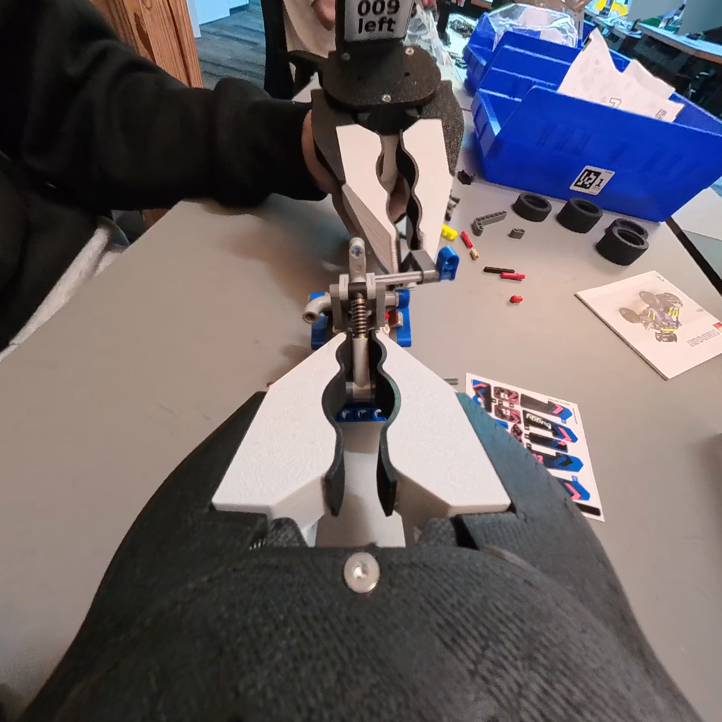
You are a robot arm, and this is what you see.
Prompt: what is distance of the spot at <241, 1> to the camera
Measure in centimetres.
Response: ~361.8 cm

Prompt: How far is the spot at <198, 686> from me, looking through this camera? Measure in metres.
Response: ~0.039 m

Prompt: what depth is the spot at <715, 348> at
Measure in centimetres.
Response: ~28.1 cm

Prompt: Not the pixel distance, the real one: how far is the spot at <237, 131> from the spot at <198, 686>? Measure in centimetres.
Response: ~32.8 cm

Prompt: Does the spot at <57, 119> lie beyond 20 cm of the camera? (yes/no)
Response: Yes

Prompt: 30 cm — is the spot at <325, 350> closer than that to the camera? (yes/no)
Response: Yes

